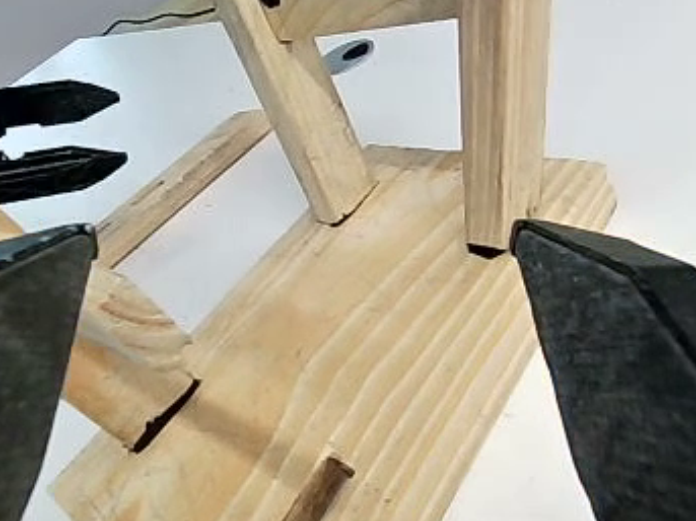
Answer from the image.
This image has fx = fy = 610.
Prompt: Quick check: how far is the point at 23,374 from the board at pixel 343,384? Use inches. Digits only.
Response: 6.8

Prompt: So how far away from us is the point at 601,305 in this picture? Use inches. Digits only.
Response: 3.1

Prompt: Can you tell how far the board at pixel 343,384 is from the camera? Use inches. Digits only.
Response: 9.5

Prompt: Find which of the point at 530,49 and the point at 240,363 lies farther from the camera.
Response: point at 240,363

Prompt: From the camera's point of view, is the point at 339,280 or the point at 672,374 farther away?
Response: point at 339,280

Prompt: Camera distance of the point at 23,374? Use inches. Digits only.
Response: 3.0

Prompt: camera to the point at 394,187 distance pls
Use inches. Digits only.
Response: 12.9

